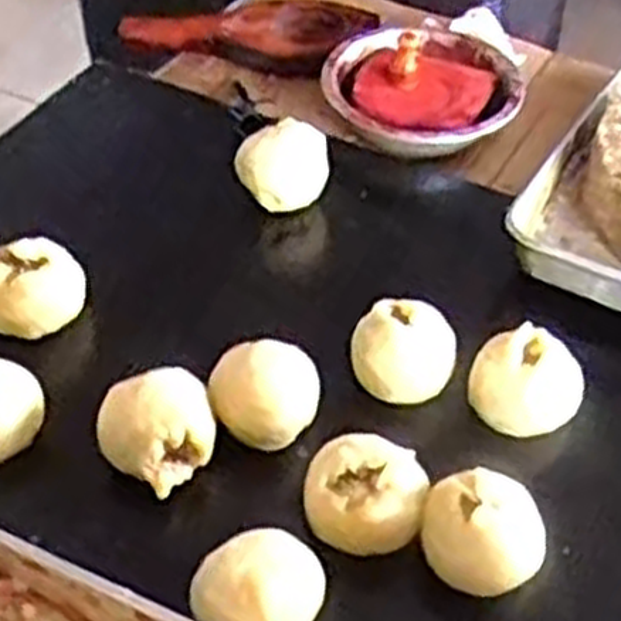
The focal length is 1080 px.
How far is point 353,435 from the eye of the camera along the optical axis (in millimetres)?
714

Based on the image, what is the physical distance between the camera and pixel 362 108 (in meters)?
1.018

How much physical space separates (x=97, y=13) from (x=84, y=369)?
2.469 feet

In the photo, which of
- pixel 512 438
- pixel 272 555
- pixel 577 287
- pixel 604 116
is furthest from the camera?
pixel 604 116

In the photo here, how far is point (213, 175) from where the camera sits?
3.237ft

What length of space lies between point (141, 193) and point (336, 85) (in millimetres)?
212

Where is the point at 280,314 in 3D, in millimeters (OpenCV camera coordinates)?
(-27, 4, 972)

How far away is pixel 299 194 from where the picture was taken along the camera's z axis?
3.112ft

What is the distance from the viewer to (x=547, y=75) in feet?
3.667

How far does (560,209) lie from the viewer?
953 millimetres

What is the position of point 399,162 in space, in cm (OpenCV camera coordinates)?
(8.3, -13.6, 101.0)

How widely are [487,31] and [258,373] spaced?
52.4 centimetres

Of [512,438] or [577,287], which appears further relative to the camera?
[577,287]

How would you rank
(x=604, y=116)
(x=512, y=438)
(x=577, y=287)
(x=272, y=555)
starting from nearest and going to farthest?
(x=272, y=555) < (x=512, y=438) < (x=577, y=287) < (x=604, y=116)

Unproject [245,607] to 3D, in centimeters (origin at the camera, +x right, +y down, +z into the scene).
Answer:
(-3.8, 17.4, 62.9)

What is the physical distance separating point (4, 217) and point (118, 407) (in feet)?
0.964

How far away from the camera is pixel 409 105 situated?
40.38 inches

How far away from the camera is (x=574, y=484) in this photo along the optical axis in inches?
29.61

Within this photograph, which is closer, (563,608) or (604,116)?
(563,608)

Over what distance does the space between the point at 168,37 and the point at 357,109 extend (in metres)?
0.241

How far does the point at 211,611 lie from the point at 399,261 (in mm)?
440

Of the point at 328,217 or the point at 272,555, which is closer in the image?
the point at 272,555

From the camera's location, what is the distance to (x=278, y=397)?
0.760m
